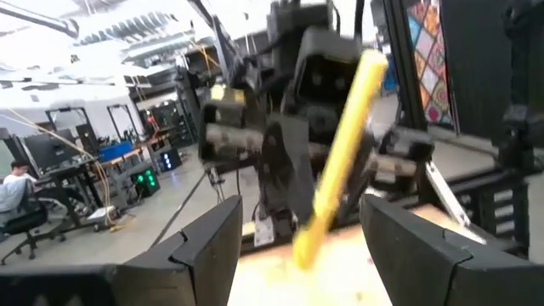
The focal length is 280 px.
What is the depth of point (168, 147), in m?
5.669
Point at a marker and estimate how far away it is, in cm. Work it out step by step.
Position in the image: (342, 161)
Opposite edges: (328, 156), (353, 165)
Size in the image = √((353 - 328)² + (165 - 156)²) = 27 px
True size ≈ 1.3 cm
Distance = focal length × true size / size in the image = 280 × 1.3 / 27 = 13.5 cm
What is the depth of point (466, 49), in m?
2.829
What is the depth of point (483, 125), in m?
2.881
